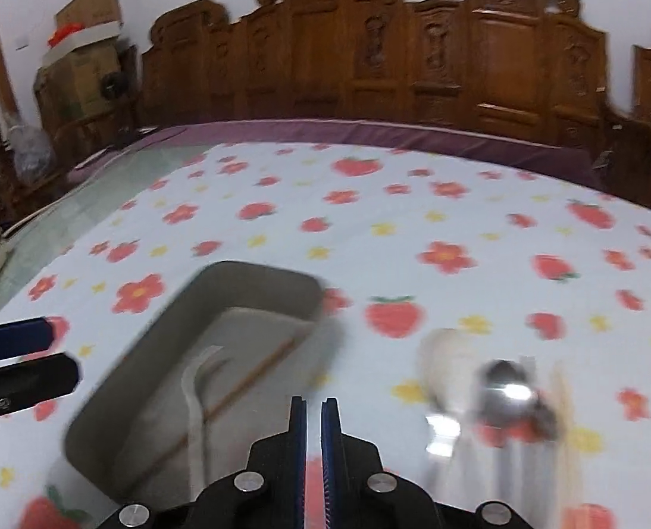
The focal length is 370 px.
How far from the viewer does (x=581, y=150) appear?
36.97 inches

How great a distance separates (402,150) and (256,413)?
0.543 m

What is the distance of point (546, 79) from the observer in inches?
36.38

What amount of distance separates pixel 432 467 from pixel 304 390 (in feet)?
0.357

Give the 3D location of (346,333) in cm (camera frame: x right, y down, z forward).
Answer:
(1.8, 5.7, 30.3)

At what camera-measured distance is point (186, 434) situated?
0.765ft

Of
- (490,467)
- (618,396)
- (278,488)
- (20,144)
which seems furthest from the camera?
(20,144)

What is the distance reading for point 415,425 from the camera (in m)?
0.228

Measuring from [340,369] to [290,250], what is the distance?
0.174 meters

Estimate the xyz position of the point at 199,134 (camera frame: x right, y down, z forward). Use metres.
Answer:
(-0.508, -0.553, 1.392)

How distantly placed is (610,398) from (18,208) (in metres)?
1.882

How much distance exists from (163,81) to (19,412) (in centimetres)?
182.0

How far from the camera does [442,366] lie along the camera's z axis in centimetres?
24.2

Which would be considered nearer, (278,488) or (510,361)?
(278,488)

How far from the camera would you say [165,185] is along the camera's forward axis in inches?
25.35

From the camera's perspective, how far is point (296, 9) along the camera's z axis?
47.34 inches

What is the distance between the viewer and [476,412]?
227 mm

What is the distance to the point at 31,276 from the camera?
465 millimetres

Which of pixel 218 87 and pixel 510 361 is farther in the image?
pixel 218 87

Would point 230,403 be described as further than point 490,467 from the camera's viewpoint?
Yes

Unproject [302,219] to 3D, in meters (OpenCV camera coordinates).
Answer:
(-0.029, -0.058, 0.466)

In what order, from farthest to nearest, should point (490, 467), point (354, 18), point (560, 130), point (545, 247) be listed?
1. point (354, 18)
2. point (560, 130)
3. point (545, 247)
4. point (490, 467)

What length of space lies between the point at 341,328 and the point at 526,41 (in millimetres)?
1192
